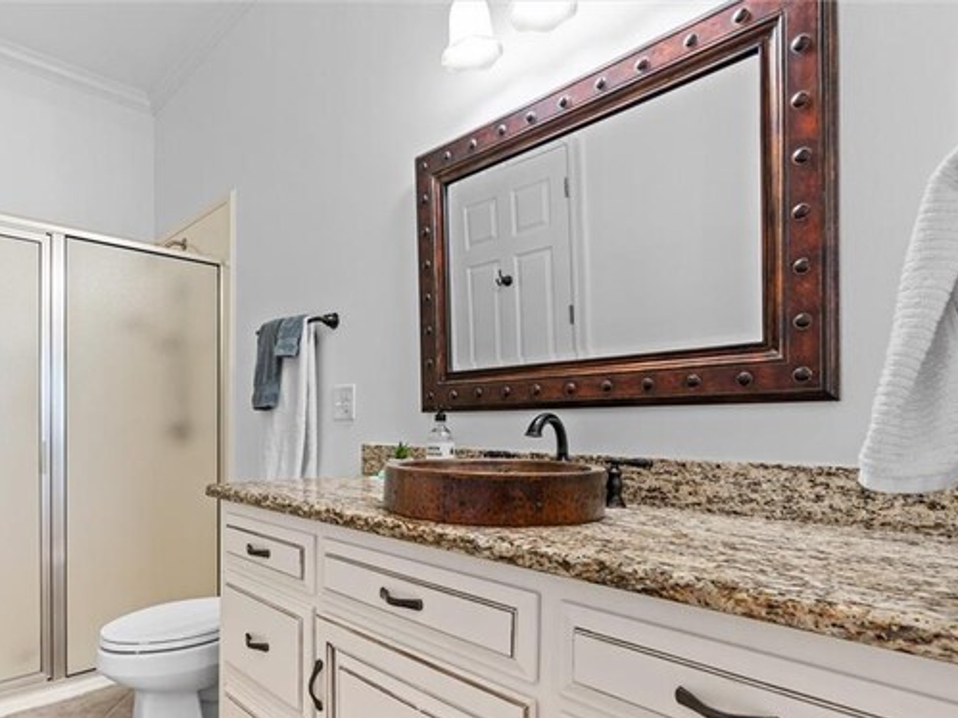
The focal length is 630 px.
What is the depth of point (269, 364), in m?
2.260
